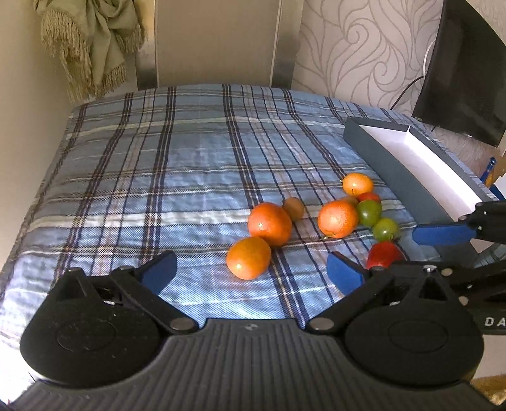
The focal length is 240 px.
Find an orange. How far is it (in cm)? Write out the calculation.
Position in the image: (248, 259)
Endpoints: (230, 270), (268, 244)
Size in pixels = sqrt((268 - 230)^2 + (270 - 244)^2) = 46 px
Physical size: about 3.5 cm
Depth = focal length * physical size / size in pixels = 240 * 3.5 / 46 = 18.3 cm
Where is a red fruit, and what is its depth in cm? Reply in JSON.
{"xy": [383, 253], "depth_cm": 17.1}
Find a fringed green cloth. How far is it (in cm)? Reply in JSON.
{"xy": [94, 33], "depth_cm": 28.6}
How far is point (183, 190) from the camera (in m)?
0.254
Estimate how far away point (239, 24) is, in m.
0.445
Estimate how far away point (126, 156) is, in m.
0.293
